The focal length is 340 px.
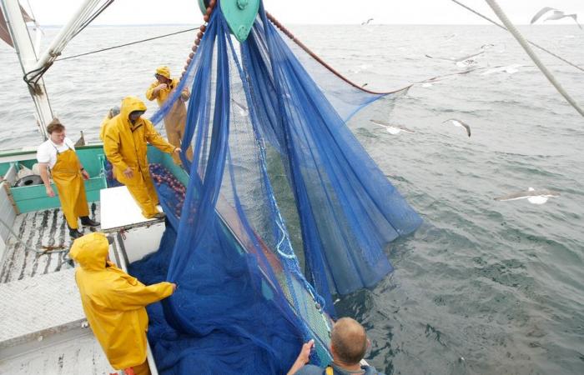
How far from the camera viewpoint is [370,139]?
11055 millimetres

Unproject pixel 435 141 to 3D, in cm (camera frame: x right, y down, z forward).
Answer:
(474, -152, 1127)

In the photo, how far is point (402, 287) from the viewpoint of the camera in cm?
523

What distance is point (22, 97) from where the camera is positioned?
21.3m

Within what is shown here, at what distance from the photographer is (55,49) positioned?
4660 mm

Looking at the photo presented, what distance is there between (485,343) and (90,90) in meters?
24.0

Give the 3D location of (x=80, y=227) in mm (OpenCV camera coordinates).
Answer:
(-3053, 572, 4941)

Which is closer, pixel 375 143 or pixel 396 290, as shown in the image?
pixel 396 290

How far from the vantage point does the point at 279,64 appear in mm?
3154

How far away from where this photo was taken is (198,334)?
329 cm

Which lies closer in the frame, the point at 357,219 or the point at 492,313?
the point at 357,219

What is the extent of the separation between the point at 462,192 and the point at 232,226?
21.2 ft

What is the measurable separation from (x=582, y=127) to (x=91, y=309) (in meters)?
15.7

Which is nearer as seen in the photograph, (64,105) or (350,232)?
(350,232)

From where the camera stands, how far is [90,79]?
25250 mm

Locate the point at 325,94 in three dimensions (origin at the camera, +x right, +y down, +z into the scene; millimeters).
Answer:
(433, -1191, 4383)

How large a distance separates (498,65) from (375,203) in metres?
26.7

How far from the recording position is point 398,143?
1098cm

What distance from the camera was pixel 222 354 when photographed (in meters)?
3.11

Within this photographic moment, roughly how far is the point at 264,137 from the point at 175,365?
2245mm

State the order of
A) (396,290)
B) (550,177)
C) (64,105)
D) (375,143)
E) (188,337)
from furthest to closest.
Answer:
(64,105) → (375,143) → (550,177) → (396,290) → (188,337)

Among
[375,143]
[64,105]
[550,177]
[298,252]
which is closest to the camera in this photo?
[298,252]

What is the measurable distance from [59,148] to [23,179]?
2.01m
